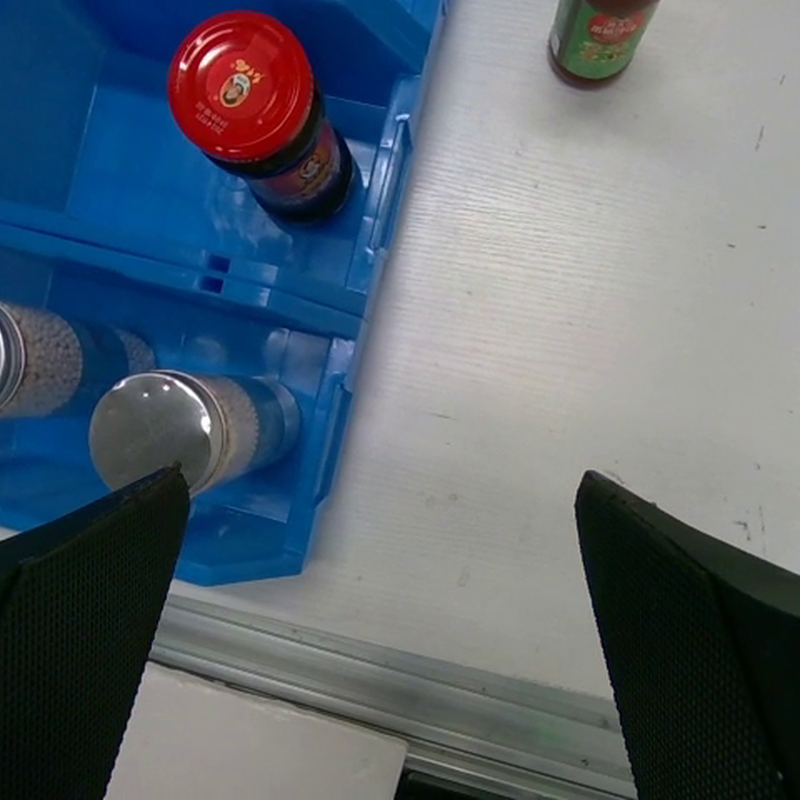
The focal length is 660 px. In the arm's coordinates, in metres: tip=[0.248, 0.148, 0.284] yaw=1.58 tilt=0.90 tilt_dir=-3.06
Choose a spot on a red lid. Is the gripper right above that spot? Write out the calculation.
Red lid: at (242, 79)
Where the gripper would land: (438, 440)
Offset right in the image ≈ -0.081 m
Offset up in the image ≈ 0.166 m
Image right, in the arm's axes = (cos(yaw), sin(yaw)) = (cos(1.58), sin(1.58)) = (-0.009, 1.000)
Image up, in the arm's axes = (-sin(yaw), cos(yaw)) = (-1.000, -0.009)
Move = offset right × image right + offset up × image up = -0.081 × (-0.009, 1.000) + 0.166 × (-1.000, -0.009) = (-0.165, -0.082) m
Goal = tip + move = (0.248, 0.148) + (-0.165, -0.082) = (0.083, 0.066) m
Length of the move = √((-0.165)² + (-0.082)²) = 0.184 m
Lined up (within 0.02 m)? 0.184 ≥ 0.02, so no
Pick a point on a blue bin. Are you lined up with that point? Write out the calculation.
Blue bin: at (49, 134)
Where the gripper would land: (438, 440)
Offset right in the image ≈ -0.244 m
Offset up in the image ≈ 0.192 m
Image right, in the arm's axes = (cos(yaw), sin(yaw)) = (cos(1.58), sin(1.58)) = (-0.009, 1.000)
Image up, in the arm's axes = (-sin(yaw), cos(yaw)) = (-1.000, -0.009)
Move = offset right × image right + offset up × image up = -0.244 × (-0.009, 1.000) + 0.192 × (-1.000, -0.009) = (-0.190, -0.246) m
Goal = tip + move = (0.248, 0.148) + (-0.190, -0.246) = (0.058, -0.098) m
Length of the move = √((-0.190)² + (-0.246)²) = 0.311 m
Lined up (within 0.02 m)? 0.311 ≥ 0.02, so no
